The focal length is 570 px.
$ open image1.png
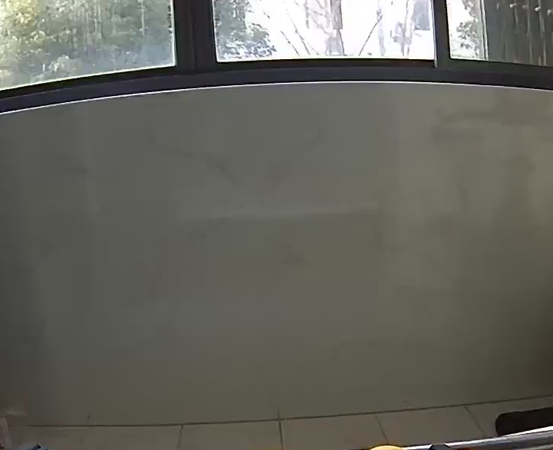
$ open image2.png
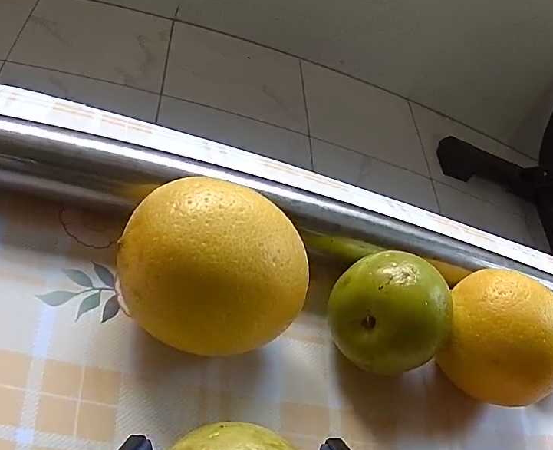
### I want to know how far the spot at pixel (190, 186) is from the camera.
0.17 meters

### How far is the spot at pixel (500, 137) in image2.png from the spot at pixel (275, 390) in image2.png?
1.47 meters

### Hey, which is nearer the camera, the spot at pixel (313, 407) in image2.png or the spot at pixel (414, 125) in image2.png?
the spot at pixel (313, 407) in image2.png

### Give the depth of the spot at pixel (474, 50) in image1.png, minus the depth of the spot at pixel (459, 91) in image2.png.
0.33 meters

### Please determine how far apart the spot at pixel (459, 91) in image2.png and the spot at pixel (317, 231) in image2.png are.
1.29 meters

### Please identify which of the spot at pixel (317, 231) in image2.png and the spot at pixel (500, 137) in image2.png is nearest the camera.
the spot at pixel (317, 231) in image2.png

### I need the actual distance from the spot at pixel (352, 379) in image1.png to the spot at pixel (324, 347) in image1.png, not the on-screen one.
0.14 meters

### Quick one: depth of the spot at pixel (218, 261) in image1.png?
1.61 meters

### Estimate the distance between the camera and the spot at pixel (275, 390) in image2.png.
0.20 meters

